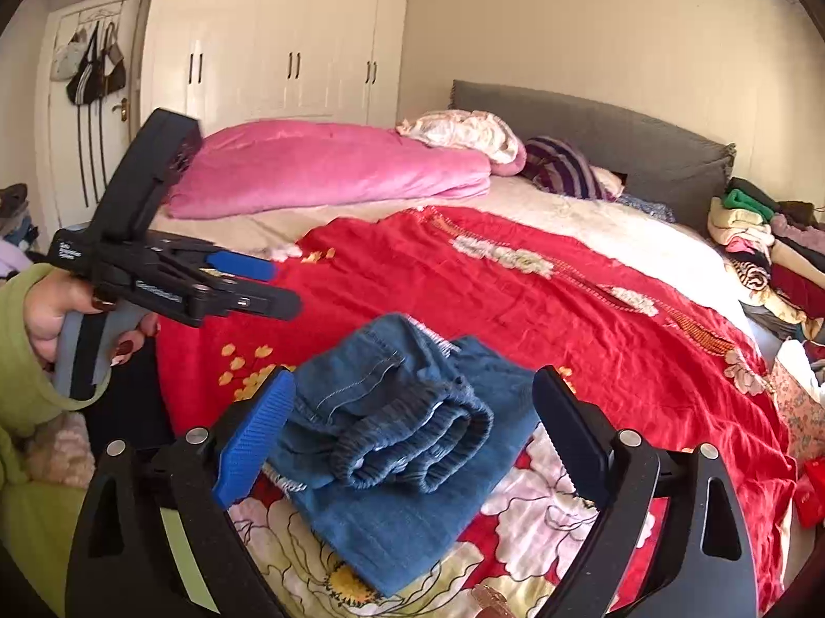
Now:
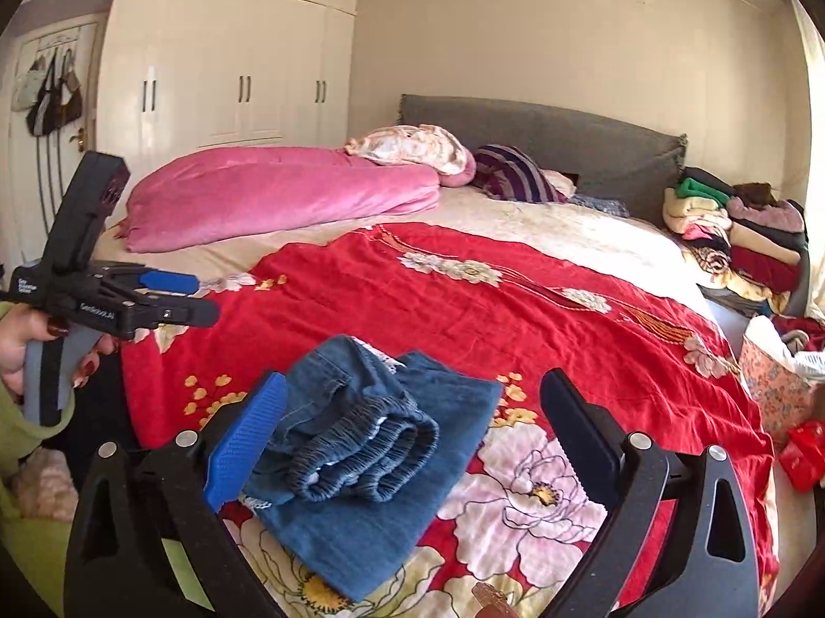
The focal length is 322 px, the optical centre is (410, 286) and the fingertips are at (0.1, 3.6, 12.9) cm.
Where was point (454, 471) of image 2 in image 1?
[502, 465]
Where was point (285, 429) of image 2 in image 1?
[331, 408]
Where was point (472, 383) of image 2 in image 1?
[526, 374]
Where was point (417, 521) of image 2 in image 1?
[460, 515]
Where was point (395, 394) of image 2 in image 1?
[450, 379]
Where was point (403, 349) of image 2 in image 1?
[455, 333]
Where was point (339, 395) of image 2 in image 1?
[391, 375]
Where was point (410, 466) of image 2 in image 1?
[459, 456]
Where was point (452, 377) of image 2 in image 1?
[506, 366]
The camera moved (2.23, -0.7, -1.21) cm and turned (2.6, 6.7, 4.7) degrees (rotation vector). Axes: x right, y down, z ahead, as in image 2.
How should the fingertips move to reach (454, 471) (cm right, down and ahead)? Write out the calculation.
In image 1: (502, 465)
Lens distortion: too large to triangulate
Estimated depth ~ 22.2 cm
Right of the camera ~ 3.5 cm
Down from the camera ~ 14.6 cm
Offset = (right, down, depth) - fingertips = (3.5, 14.6, 22.2) - (0.1, 3.6, 12.9) = (3.4, 11.0, 9.3) cm
Is that point where the fingertips would close? no
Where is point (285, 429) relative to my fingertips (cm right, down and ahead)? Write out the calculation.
In image 1: (331, 408)
Lens distortion: too large to triangulate
Estimated depth ~ 21.9 cm
Right of the camera ~ -9.7 cm
Down from the camera ~ 11.1 cm
Offset = (right, down, depth) - fingertips = (-9.7, 11.1, 21.9) - (0.1, 3.6, 12.9) = (-9.8, 7.5, 9.0) cm
Is that point where the fingertips would close? no
